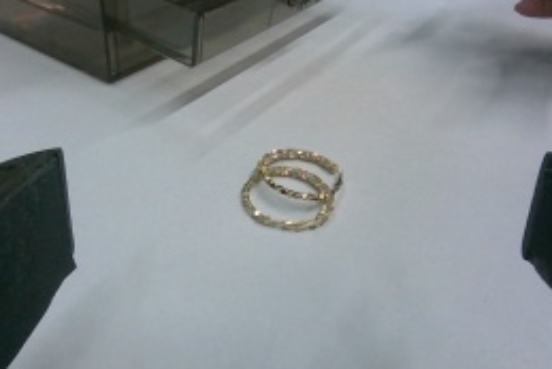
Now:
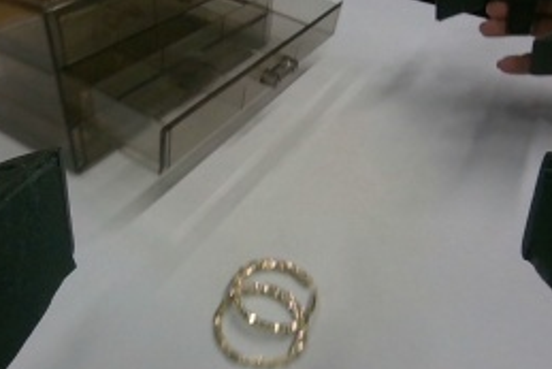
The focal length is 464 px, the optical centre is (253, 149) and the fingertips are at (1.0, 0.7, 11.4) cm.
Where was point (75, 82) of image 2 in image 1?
out of view
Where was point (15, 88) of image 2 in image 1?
out of view
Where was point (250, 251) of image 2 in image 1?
[276, 143]
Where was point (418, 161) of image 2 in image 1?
[442, 90]
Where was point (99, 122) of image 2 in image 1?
[133, 28]
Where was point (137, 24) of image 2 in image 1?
out of view
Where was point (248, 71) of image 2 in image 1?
out of view
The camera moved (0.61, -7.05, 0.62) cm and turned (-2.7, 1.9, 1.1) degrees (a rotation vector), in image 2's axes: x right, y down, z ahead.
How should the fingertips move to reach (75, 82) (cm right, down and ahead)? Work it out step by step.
In image 1: out of view, so can't triangulate
Estimated depth ≈ 25.0 cm
Right of the camera = (x - centre x) × depth / focal length = (75 - 253) × 25.0 / 464 = -9.6 cm
Down from the camera = (y - centre y) × depth / focal length = (82 - 149) × 25.0 / 464 = -3.6 cm
From the fingertips = (right, down, depth) - fingertips = (-9.6, -3.6, 25.0) - (1.0, 0.7, 11.4) = (-10.6, -4.3, 13.6) cm
Would the fingertips close on that exact spot? no
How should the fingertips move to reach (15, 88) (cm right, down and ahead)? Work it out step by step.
In image 1: out of view, so can't triangulate
Estimated depth ≈ 27.3 cm
Right of the camera = (x - centre x) × depth / focal length = (15 - 253) × 27.3 / 464 = -14.0 cm
Down from the camera = (y - centre y) × depth / focal length = (88 - 149) × 27.3 / 464 = -3.6 cm
From the fingertips = (right, down, depth) - fingertips = (-14.0, -3.6, 27.3) - (1.0, 0.7, 11.4) = (-15.0, -4.3, 15.9) cm
Would the fingertips close on that exact spot? no
